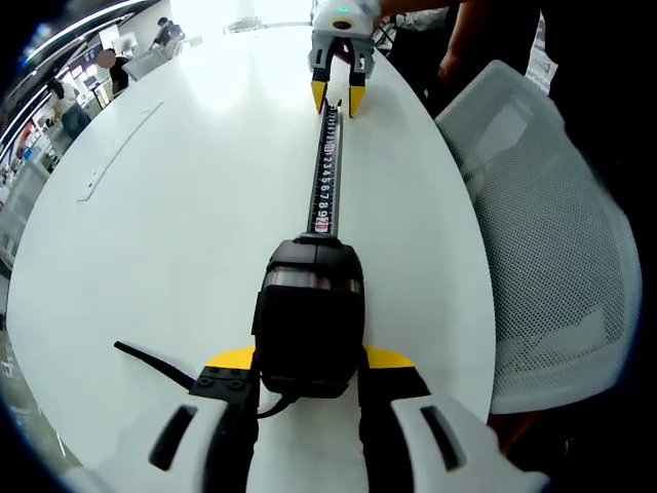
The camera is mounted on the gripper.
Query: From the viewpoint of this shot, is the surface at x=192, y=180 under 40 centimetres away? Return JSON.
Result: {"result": true}
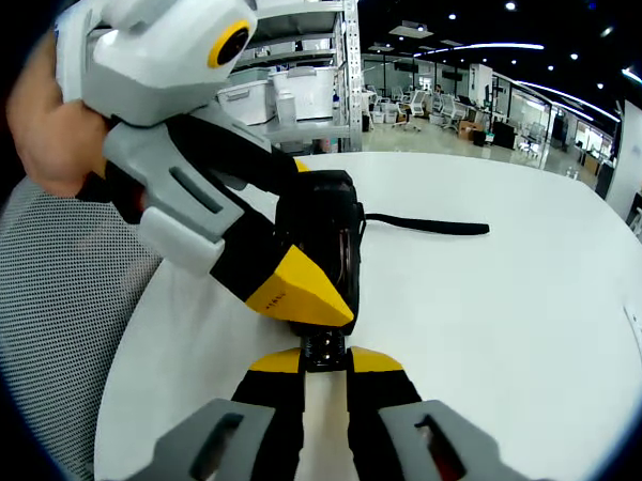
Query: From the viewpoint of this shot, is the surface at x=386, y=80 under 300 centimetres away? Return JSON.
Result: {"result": false}
